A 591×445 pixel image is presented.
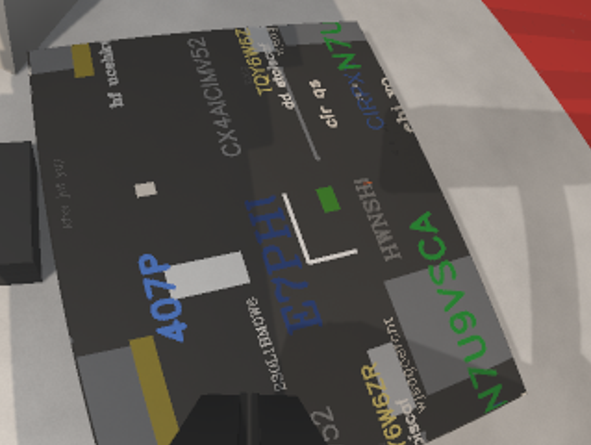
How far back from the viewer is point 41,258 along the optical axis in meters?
0.18

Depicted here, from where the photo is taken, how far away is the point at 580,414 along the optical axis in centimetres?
21.0

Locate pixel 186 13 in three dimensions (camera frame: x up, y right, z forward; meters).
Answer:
(0.093, -0.049, 0.239)

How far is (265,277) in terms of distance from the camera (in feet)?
0.56

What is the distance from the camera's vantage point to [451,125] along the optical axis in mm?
255

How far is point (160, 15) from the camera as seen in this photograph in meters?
0.23

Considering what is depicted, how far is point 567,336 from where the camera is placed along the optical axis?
0.735ft

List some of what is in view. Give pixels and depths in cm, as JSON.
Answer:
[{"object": "box", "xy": [256, 245], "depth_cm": 17.5}]

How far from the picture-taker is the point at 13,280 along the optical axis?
0.548 ft

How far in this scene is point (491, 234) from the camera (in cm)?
23.5
